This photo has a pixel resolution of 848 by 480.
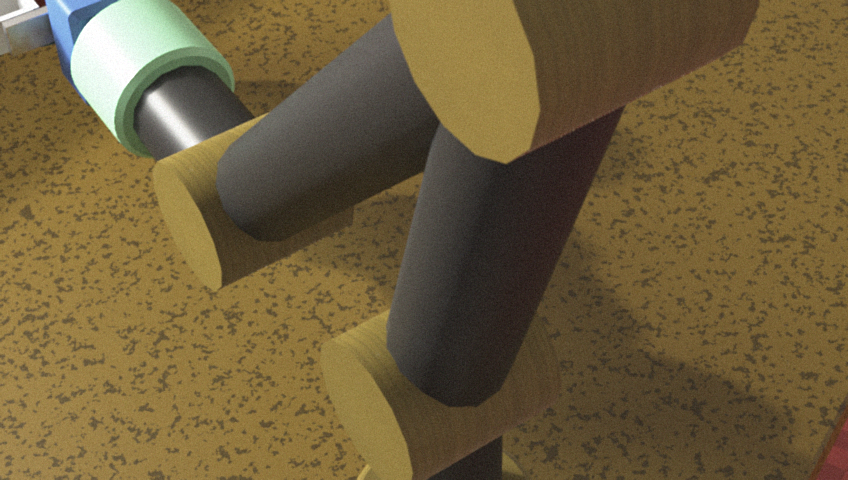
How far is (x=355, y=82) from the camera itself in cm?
41.6

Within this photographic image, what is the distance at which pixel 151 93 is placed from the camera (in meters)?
0.633

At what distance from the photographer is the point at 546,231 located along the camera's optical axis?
1.289 ft

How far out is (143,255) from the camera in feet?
2.419

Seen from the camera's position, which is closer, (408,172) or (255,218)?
(408,172)

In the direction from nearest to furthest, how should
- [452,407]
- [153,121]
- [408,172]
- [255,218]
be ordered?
[408,172], [452,407], [255,218], [153,121]

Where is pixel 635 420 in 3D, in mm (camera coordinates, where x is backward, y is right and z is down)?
(-650, 98, 84)

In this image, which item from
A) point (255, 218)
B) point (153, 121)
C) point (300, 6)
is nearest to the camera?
point (255, 218)

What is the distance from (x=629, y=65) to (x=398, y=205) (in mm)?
445

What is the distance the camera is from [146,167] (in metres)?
0.788

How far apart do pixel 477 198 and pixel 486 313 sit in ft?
0.195

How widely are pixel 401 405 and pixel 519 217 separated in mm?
121

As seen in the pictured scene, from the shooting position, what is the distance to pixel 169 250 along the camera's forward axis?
29.12 inches

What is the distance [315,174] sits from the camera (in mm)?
477

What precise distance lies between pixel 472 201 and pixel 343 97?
0.066 m

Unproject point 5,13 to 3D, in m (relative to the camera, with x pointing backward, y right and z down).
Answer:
(-0.710, -0.212, -0.115)

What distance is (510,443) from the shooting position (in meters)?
0.643

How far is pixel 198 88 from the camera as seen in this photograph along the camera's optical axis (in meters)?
0.630

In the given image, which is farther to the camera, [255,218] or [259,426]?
[259,426]

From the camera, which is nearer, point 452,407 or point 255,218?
point 452,407

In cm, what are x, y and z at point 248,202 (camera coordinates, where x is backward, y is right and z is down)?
(-55.0, -6.9, -1.5)

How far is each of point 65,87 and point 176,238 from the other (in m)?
0.256

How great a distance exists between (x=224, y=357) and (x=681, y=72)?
395 mm
